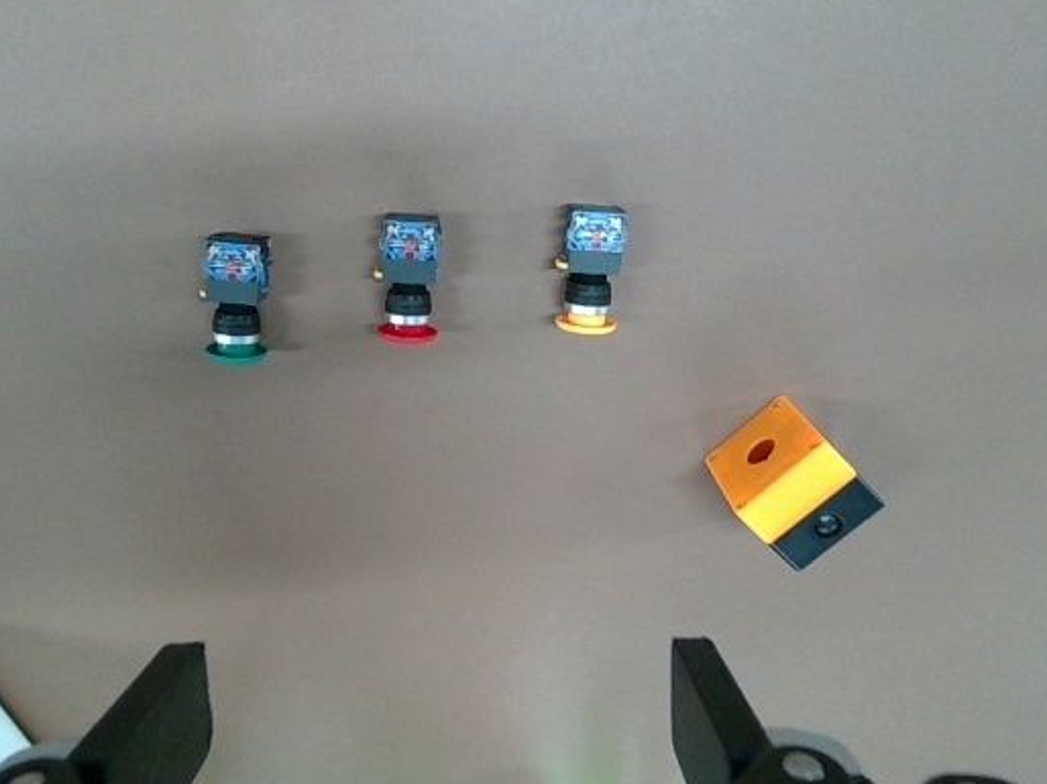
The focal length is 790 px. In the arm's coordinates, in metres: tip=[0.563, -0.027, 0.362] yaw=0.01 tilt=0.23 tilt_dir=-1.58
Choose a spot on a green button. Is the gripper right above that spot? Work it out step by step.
Green button: pixel (235, 292)
Where the gripper would land: (470, 266)
Error right in the picture ~ -0.142 m
Error up in the picture ~ -0.007 m
Picture right, in the arm's axes = (cos(yaw), sin(yaw)) = (cos(0.01), sin(0.01)) = (1.000, 0.010)
Picture up, in the arm's axes = (-sin(yaw), cos(yaw)) = (-0.010, 1.000)
Move = error right * picture right + error up * picture up = -0.142 * (1.000, 0.010) + (-0.007) * (-0.010, 1.000) = (-0.142, -0.008) m
Target = tip + move = (0.563, -0.027) + (-0.142, -0.008) = (0.421, -0.035) m
Distance to move = sqrt((-0.142)**2 + (-0.008)**2) = 0.142 m
Lined up (within 0.02 m)? 0.142 >= 0.02, so no
